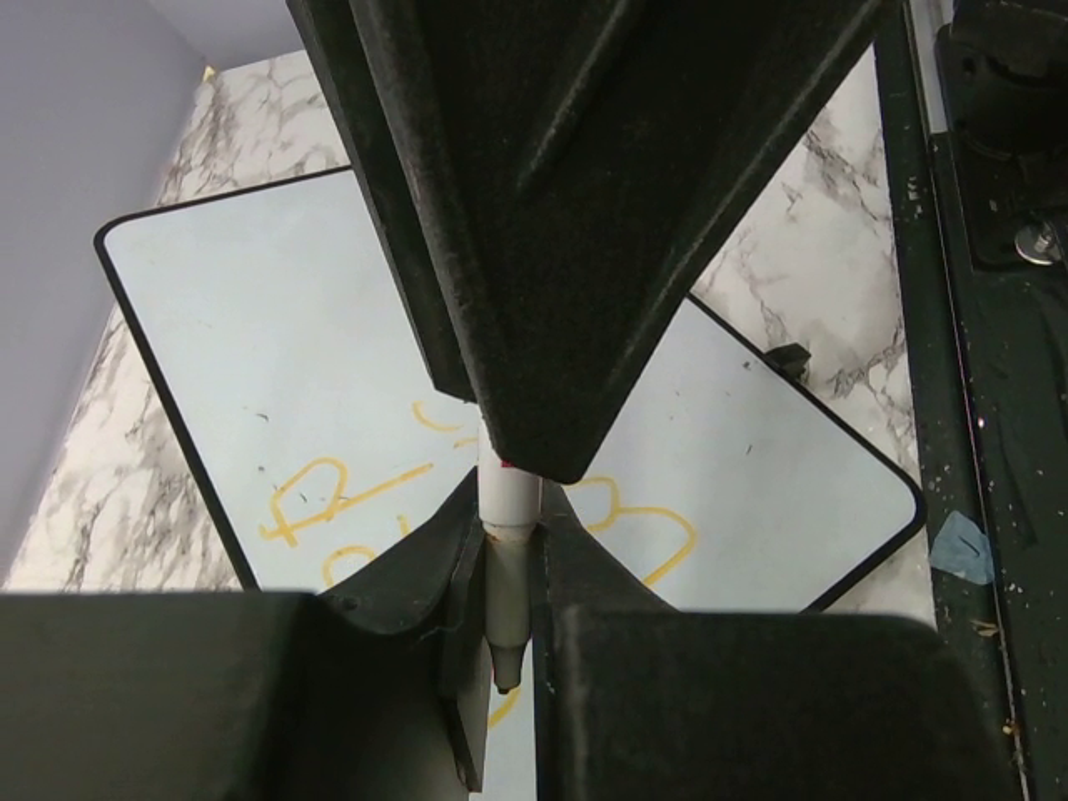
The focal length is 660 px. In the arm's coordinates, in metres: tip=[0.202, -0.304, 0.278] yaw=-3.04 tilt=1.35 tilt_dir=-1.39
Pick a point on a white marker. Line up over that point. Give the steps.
White marker: pixel (509, 493)
Going straight down, the gripper lands at: (688, 634)
Offset right in the picture ≈ 0.017 m, ignoring height (the point only appears left of the landing spot because of the viewpoint)
Offset up in the picture ≈ -0.015 m, ignoring height (the point only appears above the landing spot because of the viewpoint)
Picture right, in the arm's axes = (cos(yaw), sin(yaw)) = (cos(-3.04), sin(-3.04)) = (-0.995, -0.101)
Picture up, in the arm's axes = (-sin(yaw), cos(yaw)) = (0.101, -0.995)
Move = offset right × picture right + offset up × picture up = 0.017 × (-0.995, -0.101) + (-0.015) × (0.101, -0.995) = (-0.018, 0.013) m
Goal = tip + move = (0.202, -0.304) + (-0.018, 0.013) = (0.184, -0.291) m
Distance to move = √((-0.018)² + 0.013²) = 0.022 m
Lined up before the move (within 0.02 m)? 0.022 ≥ 0.02, so no
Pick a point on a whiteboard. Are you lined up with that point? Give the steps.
Whiteboard: pixel (728, 491)
Going straight down, the gripper lands at: (688, 634)
Offset right in the picture ≈ 0.036 m
Offset up in the picture ≈ 0.056 m
Picture right, in the arm's axes = (cos(yaw), sin(yaw)) = (cos(-3.04), sin(-3.04)) = (-0.995, -0.101)
Picture up, in the arm's axes = (-sin(yaw), cos(yaw)) = (0.101, -0.995)
Move = offset right × picture right + offset up × picture up = 0.036 × (-0.995, -0.101) + 0.056 × (0.101, -0.995) = (-0.030, -0.059) m
Goal = tip + move = (0.202, -0.304) + (-0.030, -0.059) = (0.172, -0.363) m
Distance to move = √((-0.030)² + (-0.059)²) = 0.066 m
Lined up (within 0.02 m)? 0.066 ≥ 0.02, so no
